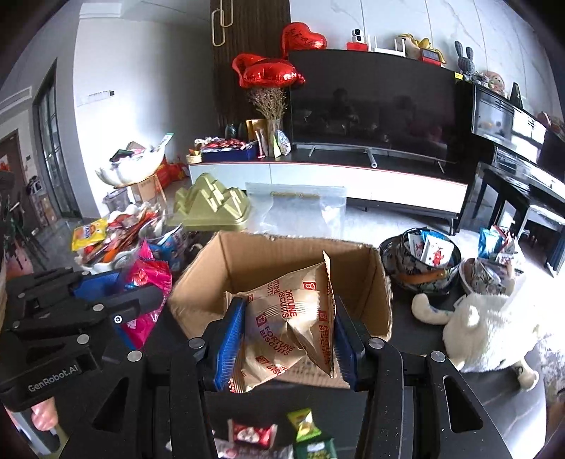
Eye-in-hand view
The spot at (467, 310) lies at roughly 8.9 inches from the camera.
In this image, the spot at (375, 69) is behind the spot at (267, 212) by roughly 20.6 inches.
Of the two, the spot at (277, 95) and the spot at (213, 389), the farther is the spot at (277, 95).
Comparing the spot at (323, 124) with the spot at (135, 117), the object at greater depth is the spot at (135, 117).
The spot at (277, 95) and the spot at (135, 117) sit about 66.8 inches from each other.
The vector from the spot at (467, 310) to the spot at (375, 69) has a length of 56.9 inches.
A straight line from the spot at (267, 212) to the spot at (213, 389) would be 15.7 inches long.
